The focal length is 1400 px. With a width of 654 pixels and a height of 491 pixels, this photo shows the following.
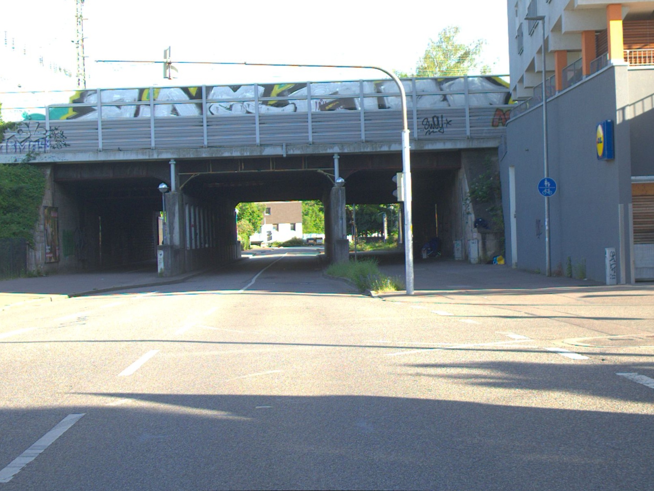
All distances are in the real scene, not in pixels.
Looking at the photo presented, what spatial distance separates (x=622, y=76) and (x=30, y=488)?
1174 inches

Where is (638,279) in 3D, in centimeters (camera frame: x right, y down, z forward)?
(790, 86, 3564)

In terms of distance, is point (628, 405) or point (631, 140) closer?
point (628, 405)

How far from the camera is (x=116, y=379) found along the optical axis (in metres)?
14.7

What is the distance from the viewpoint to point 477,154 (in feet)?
220

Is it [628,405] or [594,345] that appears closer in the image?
[628,405]

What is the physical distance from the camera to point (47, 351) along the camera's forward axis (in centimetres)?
1923

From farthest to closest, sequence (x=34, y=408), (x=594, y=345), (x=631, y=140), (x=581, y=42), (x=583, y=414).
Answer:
(x=581, y=42), (x=631, y=140), (x=594, y=345), (x=34, y=408), (x=583, y=414)

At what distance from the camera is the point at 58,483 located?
340 inches

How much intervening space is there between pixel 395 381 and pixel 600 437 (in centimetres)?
389

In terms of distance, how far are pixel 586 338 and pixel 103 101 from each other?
50582 mm

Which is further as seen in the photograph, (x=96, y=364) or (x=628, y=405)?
(x=96, y=364)

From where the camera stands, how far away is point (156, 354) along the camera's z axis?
17.8 meters

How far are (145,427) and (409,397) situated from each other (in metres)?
2.67

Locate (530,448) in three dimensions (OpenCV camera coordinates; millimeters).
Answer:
(1423, 1408, 9827)

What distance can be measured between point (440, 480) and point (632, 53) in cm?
2879

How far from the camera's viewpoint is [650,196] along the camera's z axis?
3644 cm

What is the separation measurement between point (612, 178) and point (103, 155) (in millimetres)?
34106

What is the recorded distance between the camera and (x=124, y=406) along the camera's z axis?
1242cm

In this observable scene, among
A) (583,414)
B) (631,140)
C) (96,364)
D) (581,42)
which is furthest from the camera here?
(581,42)

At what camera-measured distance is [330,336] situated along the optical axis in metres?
20.4

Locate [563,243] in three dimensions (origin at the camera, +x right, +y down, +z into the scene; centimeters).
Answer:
(763, -8, 4539)

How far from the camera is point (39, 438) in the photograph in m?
10.6
